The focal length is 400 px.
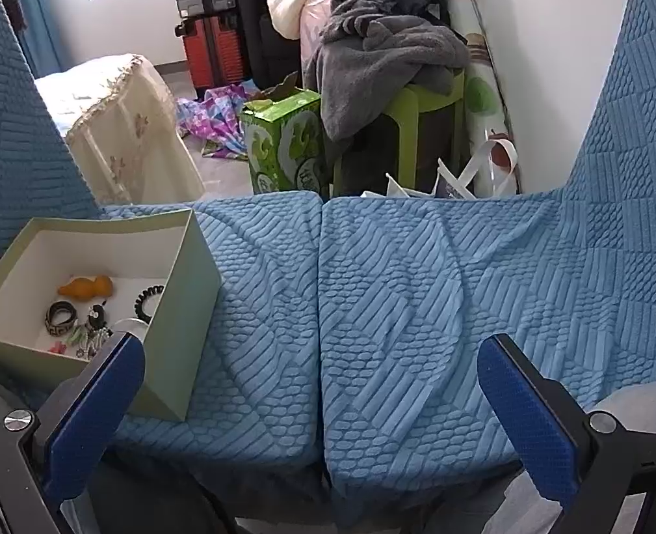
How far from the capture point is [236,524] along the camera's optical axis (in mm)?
610

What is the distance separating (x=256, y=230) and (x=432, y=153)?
1.740 ft

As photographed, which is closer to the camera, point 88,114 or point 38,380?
point 38,380

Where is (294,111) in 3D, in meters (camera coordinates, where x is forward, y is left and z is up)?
(0.876, 0.075, 0.359)

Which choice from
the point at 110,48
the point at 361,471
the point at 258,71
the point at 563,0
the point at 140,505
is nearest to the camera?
the point at 361,471

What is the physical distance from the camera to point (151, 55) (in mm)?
2001

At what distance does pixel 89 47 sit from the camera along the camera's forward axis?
6.159 feet

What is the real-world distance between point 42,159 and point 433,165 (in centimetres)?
78.0

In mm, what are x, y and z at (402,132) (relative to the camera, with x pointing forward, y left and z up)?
(778, -155, 272)

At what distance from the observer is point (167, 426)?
0.334 meters

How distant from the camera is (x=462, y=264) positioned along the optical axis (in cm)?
45.4

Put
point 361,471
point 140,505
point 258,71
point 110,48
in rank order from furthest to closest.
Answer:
point 110,48 > point 258,71 > point 140,505 > point 361,471

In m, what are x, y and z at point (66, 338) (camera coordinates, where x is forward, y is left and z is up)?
(0.399, 0.309, -0.095)

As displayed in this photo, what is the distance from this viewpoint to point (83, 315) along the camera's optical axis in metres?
0.423

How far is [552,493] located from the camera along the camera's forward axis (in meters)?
0.068

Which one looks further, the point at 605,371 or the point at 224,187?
the point at 224,187

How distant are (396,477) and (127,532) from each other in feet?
1.166

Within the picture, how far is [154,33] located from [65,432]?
98.40 inches

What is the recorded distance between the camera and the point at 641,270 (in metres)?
0.359

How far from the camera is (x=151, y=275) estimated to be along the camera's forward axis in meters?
0.448

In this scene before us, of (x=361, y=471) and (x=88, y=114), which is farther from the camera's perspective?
(x=88, y=114)

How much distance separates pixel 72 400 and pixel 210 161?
1.396 metres

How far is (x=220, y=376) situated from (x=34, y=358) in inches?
7.14
